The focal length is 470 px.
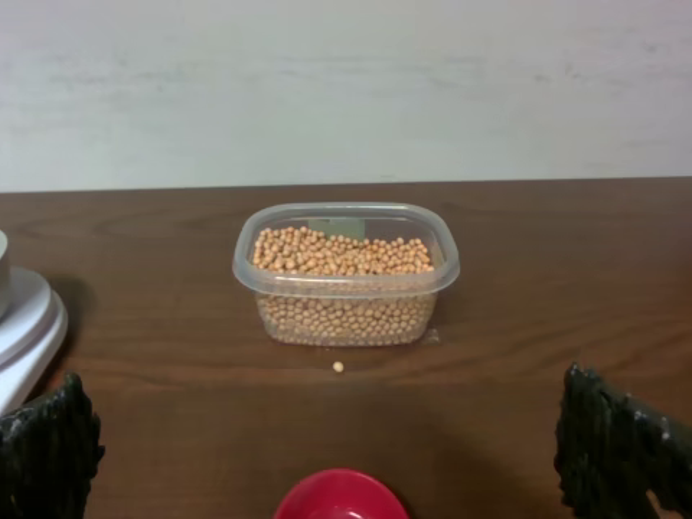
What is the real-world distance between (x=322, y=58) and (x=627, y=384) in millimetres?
441

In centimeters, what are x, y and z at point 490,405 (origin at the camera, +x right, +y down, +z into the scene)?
(9.3, 9.5, 30.8)

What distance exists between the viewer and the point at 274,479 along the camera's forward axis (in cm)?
26.0

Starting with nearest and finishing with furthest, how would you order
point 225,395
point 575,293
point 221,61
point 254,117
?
1. point 225,395
2. point 575,293
3. point 221,61
4. point 254,117

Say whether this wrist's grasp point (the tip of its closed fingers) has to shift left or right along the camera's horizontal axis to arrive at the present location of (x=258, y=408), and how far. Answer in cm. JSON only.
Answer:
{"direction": "left", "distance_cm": 5.1}

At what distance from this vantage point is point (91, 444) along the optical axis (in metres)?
0.093

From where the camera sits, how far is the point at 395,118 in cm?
58.7

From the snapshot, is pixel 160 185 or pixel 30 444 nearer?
pixel 30 444

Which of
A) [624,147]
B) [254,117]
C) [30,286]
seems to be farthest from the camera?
[624,147]

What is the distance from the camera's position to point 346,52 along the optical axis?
0.541 m

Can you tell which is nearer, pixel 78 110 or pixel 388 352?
pixel 388 352

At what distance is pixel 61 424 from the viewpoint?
83mm

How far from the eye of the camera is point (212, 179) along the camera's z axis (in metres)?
0.602

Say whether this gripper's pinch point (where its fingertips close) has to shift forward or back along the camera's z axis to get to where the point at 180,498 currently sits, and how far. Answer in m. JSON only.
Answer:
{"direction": "forward", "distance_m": 0.155}

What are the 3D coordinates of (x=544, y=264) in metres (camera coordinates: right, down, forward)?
(0.190, 0.005, 0.462)

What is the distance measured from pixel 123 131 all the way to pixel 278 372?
40.0 cm

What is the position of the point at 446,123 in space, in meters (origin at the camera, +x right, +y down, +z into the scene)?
(0.125, -0.172, 0.596)

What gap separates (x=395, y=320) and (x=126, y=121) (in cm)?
43.0

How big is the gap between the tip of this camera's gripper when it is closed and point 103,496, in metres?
0.223

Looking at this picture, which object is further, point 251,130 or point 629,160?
point 629,160

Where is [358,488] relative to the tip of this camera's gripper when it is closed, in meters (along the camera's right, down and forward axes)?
(0.011, 0.075, 0.130)

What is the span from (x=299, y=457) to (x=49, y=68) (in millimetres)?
519

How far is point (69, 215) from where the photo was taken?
0.539 m

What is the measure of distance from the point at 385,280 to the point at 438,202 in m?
0.295

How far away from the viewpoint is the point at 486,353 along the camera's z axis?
352 mm

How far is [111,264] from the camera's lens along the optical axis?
1.469ft
